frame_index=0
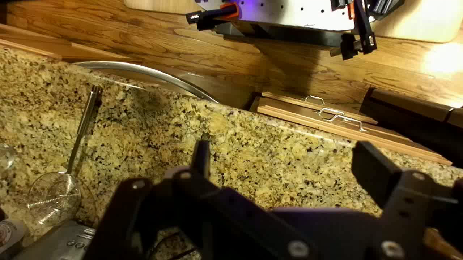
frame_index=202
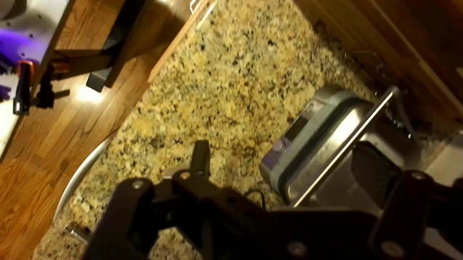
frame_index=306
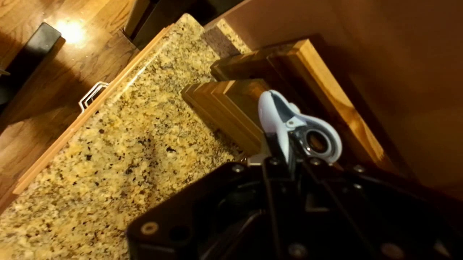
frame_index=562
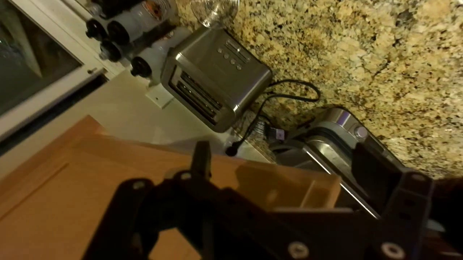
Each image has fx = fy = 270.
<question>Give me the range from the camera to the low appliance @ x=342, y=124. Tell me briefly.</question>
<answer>71.7 cm or so.</answer>
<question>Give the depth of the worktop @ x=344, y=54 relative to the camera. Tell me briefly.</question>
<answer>Estimated at 64.0 cm.</answer>
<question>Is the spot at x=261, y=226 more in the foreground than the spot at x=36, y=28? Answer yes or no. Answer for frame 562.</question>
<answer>yes</answer>
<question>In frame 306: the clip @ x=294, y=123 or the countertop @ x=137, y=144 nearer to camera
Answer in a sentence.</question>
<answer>The clip is nearer.</answer>
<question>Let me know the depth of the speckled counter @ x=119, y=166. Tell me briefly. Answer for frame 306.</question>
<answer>Looks like 55.2 cm.</answer>
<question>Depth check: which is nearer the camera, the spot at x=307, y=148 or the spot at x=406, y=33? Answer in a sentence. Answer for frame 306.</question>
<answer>It looks like the spot at x=307, y=148 is nearer.</answer>
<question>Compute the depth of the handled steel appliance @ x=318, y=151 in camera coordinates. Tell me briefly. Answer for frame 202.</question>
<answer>Approximately 58.1 cm.</answer>
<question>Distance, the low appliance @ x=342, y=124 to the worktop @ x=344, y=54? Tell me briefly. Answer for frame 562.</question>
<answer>Around 18.7 cm.</answer>
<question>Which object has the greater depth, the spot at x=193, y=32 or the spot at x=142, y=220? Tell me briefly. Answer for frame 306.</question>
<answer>The spot at x=193, y=32.</answer>
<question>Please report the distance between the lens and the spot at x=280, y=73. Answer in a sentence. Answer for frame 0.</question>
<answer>The camera is 153.9 cm from the spot at x=280, y=73.</answer>
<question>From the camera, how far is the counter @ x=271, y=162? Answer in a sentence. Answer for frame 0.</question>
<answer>It's 64.0 cm away.</answer>
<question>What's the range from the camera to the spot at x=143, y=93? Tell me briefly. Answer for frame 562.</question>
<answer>Close to 85.4 cm.</answer>
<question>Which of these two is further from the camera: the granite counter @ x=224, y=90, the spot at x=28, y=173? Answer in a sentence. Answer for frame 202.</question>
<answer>The more distant is the spot at x=28, y=173.</answer>
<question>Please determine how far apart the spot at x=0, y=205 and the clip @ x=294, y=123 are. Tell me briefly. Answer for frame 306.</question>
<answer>About 162.5 cm apart.</answer>
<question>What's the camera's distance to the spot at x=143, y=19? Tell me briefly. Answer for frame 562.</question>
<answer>Somewhere near 76.0 cm.</answer>
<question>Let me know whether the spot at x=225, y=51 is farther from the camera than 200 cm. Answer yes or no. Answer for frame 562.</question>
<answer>no</answer>
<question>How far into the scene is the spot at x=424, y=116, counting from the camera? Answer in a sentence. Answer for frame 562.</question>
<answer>It's about 63.5 cm away.</answer>
